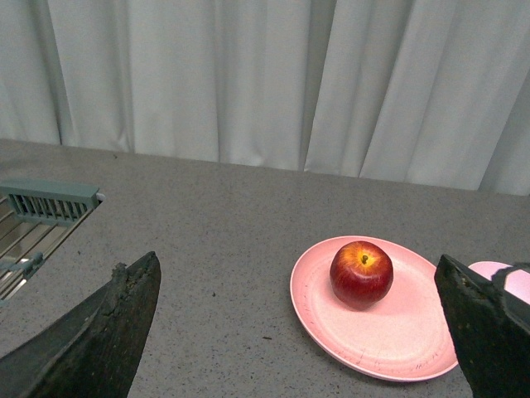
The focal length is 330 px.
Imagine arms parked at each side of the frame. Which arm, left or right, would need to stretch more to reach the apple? Left
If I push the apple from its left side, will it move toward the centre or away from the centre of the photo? Away from the centre
